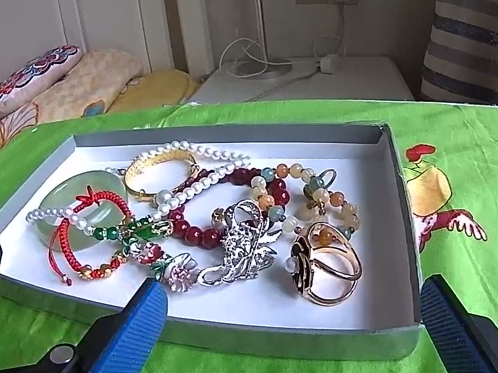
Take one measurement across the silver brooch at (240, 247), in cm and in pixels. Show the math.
Actual size ≈ 3.0 cm
Endpoints: (222, 240), (273, 260)
Size in pixels = √((273 − 222)² + (260 − 240)²) = 55 px
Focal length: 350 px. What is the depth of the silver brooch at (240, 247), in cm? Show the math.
Depth = focal length × actual size ÷ size in pixels = 350 × 3.0 ÷ 55 = 19.1 cm
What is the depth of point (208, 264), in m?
0.199
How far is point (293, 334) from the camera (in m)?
0.133
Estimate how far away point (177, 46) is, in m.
0.965
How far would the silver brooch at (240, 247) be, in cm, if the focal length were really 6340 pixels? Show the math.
Depth = focal length × actual size ÷ size in pixels = 6340 × 3.0 ÷ 55 = 345.8 cm
